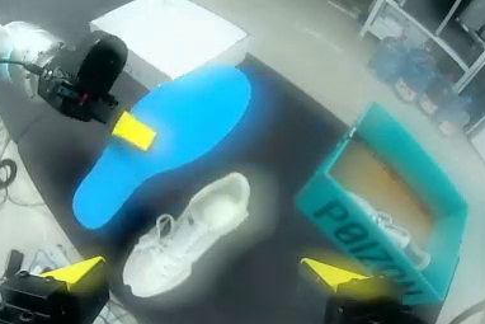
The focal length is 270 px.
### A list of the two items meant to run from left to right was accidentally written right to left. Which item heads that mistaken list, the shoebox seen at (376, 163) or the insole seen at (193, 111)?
the shoebox

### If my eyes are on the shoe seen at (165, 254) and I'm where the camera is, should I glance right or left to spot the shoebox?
right

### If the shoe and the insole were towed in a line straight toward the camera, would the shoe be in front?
no

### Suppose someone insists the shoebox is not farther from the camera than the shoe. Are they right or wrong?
wrong

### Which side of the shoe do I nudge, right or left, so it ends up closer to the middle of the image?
left

